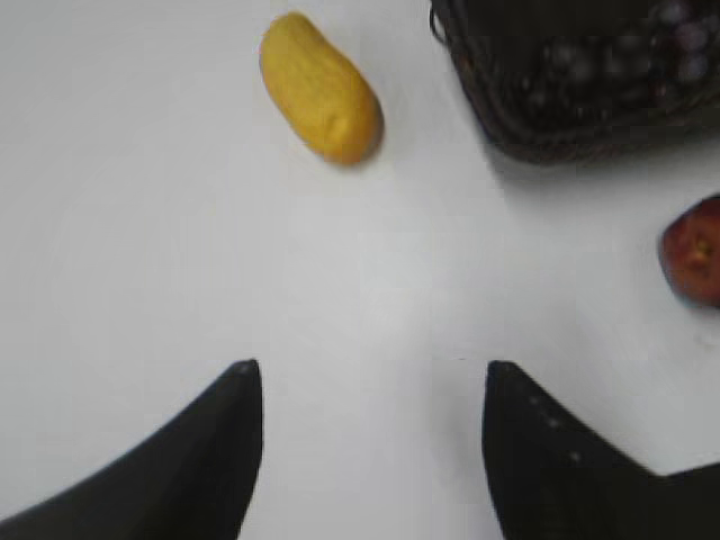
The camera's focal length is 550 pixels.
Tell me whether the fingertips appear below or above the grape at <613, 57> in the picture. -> The fingertips appear below the grape at <613, 57> in the picture.
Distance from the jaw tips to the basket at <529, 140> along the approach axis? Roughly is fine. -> About 0.19 meters, forward only.
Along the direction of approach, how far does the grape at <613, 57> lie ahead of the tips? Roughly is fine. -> Approximately 0.29 meters.
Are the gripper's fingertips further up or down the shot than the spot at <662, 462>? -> In the shot, the gripper's fingertips appear further up.
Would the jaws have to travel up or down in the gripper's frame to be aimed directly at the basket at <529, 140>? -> Go up.
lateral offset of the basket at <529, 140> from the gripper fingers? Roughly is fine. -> Roughly 0.09 meters to the right.
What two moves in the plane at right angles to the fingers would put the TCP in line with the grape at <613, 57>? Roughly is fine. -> 0.16 meters to the right and 0.06 meters up.
